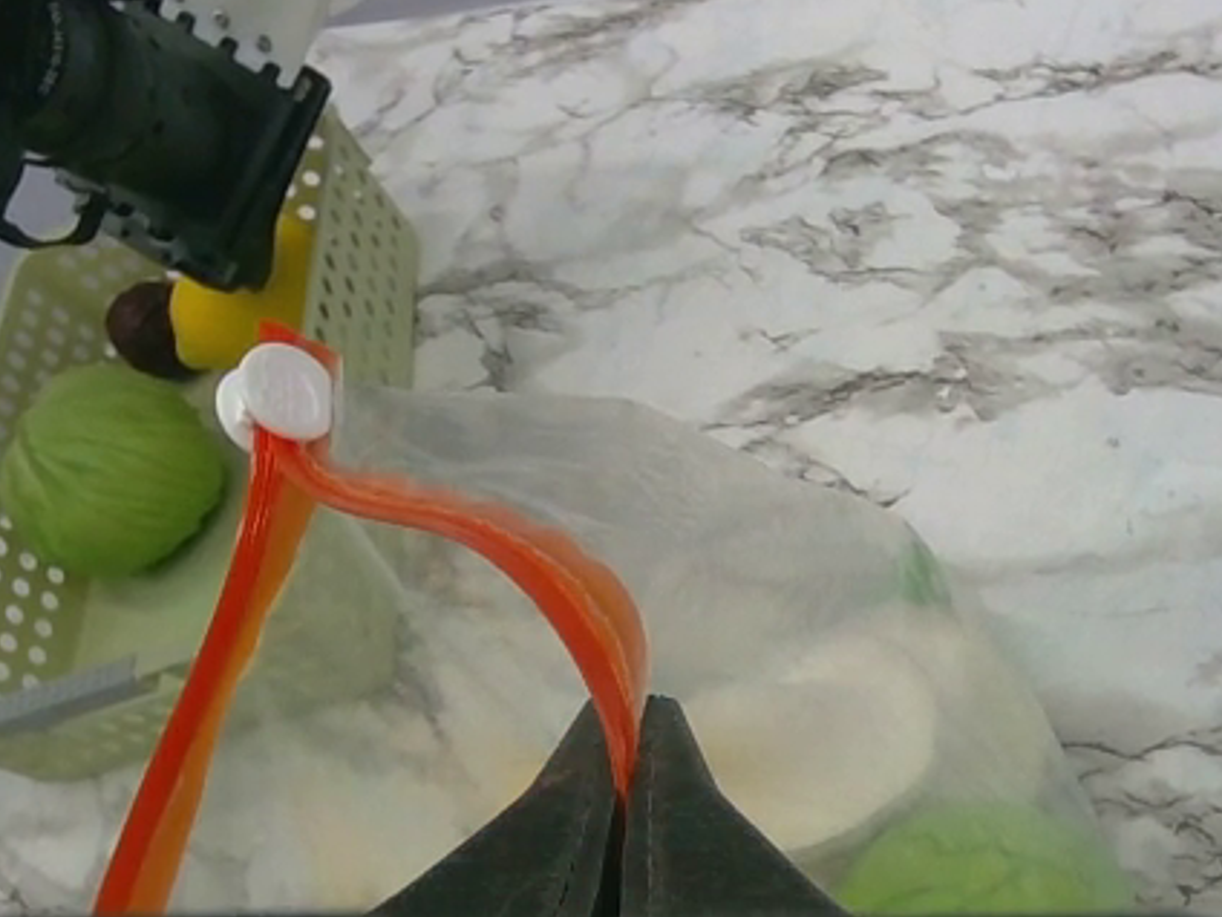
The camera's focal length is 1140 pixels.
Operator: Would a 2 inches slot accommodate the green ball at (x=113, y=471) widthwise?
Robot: no
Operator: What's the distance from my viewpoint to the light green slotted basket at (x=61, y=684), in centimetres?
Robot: That's 41.8 centimetres.
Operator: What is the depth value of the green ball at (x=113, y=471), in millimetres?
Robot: Roughly 494 millimetres from the viewpoint.
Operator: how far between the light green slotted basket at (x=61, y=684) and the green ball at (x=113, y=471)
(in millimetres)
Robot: The distance is about 116 millimetres.
